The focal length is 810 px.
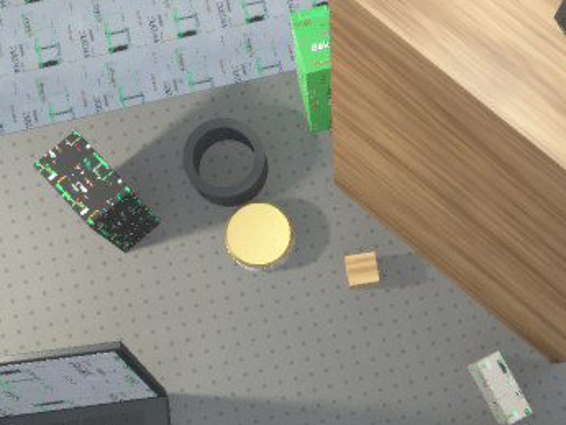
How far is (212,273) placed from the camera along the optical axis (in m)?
1.035

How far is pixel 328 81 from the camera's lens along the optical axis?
92.0cm

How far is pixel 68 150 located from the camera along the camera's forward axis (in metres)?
0.924

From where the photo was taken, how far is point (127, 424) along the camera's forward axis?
3.230 feet

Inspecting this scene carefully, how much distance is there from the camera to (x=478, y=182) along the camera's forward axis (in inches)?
26.00

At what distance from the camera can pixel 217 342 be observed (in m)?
1.014

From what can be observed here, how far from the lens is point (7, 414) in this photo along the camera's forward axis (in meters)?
0.982
